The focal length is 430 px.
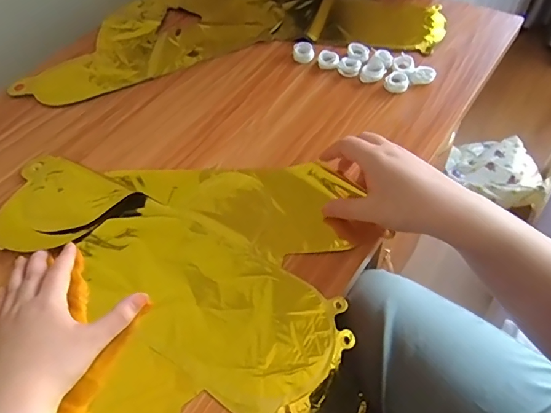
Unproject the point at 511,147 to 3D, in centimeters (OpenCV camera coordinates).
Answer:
(75.0, -18.6, 136.1)

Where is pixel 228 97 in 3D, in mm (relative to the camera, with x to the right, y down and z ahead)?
(-60, -139, 546)

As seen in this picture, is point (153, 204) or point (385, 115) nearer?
point (153, 204)

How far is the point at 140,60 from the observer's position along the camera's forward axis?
61.8 cm

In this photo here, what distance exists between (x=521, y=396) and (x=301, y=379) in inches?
11.42

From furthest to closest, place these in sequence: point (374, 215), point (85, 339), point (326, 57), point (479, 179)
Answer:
point (479, 179) → point (326, 57) → point (374, 215) → point (85, 339)

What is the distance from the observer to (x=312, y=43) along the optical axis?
60.4cm

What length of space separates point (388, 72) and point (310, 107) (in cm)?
11.9

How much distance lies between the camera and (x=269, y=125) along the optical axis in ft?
1.698

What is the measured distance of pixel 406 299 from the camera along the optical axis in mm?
552

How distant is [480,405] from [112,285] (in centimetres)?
41.5

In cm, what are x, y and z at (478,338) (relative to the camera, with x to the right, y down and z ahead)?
(24.5, 16.0, 51.8)

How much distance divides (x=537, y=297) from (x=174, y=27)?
23.03 inches

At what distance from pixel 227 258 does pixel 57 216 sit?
0.192m

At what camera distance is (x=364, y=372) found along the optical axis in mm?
572

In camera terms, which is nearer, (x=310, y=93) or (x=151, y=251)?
(x=151, y=251)

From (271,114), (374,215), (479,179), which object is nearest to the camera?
(374,215)

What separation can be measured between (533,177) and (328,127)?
107.3 cm

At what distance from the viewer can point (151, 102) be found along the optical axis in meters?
0.558

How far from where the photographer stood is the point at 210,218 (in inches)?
17.44

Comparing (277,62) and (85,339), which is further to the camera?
(277,62)

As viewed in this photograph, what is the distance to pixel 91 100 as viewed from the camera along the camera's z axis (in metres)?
0.577

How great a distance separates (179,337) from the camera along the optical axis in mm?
372
